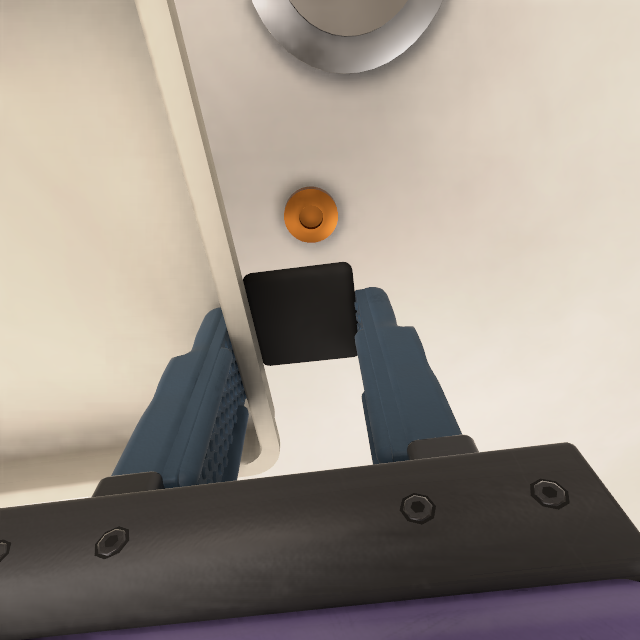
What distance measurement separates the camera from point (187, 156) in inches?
4.11

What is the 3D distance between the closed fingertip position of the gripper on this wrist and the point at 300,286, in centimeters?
1.8

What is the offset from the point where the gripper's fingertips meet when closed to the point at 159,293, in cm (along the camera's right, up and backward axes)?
(-4.8, 1.3, 0.8)

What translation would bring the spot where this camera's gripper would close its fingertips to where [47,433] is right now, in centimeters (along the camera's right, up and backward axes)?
(-10.5, -4.2, -2.1)

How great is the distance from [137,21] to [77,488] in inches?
6.10

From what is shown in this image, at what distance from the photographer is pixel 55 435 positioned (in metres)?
0.175

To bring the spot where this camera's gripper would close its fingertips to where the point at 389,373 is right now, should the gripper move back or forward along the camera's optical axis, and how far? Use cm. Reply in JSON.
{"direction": "back", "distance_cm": 5.3}

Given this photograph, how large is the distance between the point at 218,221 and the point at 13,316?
9.1 cm

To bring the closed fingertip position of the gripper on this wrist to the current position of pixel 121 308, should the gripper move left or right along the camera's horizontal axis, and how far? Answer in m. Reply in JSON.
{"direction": "left", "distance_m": 0.062}

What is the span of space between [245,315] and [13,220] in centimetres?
7.9

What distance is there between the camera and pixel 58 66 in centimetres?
11.3

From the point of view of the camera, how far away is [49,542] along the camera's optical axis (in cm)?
6.1

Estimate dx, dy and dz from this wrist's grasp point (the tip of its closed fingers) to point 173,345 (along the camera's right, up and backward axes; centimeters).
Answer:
(-4.7, -0.5, -0.3)

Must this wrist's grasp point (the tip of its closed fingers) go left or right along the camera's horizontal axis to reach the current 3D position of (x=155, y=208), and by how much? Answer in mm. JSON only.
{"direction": "left", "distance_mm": 44}

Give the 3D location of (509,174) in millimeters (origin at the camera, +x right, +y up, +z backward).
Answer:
(125, 96, -279)

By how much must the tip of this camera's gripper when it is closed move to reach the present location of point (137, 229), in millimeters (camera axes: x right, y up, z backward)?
(-51, 33, 18)

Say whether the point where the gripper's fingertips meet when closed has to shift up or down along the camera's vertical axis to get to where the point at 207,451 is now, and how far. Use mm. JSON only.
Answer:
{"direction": "down", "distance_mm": 27}

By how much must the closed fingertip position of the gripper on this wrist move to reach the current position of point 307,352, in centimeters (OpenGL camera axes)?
(0.2, -0.8, -0.3)

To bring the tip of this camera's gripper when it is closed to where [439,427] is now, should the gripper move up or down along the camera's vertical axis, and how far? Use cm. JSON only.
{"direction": "down", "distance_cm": 1.7}

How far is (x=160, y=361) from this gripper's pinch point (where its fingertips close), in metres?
0.054
